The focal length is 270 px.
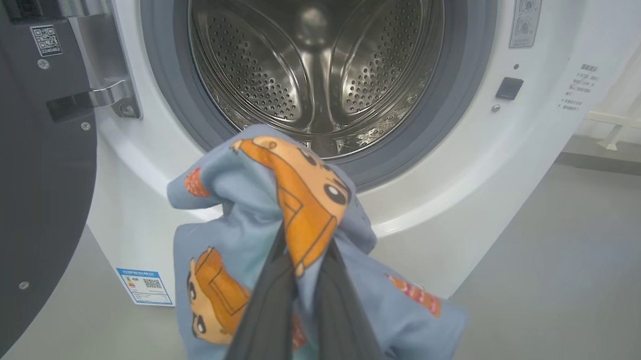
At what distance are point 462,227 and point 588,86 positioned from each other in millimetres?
210

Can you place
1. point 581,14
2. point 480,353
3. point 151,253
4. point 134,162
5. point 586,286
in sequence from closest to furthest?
point 581,14, point 134,162, point 151,253, point 480,353, point 586,286

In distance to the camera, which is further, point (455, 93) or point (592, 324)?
point (592, 324)

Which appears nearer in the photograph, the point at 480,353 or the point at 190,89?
the point at 190,89

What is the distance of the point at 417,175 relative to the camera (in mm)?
341

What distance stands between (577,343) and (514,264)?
19.6 cm

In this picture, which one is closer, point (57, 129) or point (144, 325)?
point (57, 129)

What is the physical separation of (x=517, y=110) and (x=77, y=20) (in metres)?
0.421

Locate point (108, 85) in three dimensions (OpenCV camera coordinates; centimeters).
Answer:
(-19.7, -8.8, 23.3)

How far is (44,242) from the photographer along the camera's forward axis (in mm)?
210

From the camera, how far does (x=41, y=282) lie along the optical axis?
8.61 inches

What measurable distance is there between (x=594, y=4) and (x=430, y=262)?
0.354 metres

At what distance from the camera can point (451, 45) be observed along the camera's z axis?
10.49 inches

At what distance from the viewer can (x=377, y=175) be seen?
33.5 cm

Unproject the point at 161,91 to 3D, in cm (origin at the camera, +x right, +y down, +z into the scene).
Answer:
(-15.6, -8.7, 25.3)

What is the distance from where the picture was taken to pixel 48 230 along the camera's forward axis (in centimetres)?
21.1

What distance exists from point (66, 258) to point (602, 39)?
21.16 inches

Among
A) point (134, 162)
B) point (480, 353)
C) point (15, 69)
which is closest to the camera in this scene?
point (15, 69)

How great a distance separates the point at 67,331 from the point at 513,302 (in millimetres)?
873

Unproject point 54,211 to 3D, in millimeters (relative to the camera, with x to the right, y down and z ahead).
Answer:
(-224, 27, 210)

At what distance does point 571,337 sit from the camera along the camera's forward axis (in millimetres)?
547

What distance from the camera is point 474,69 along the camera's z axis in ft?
0.860

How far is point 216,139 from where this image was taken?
0.958 ft
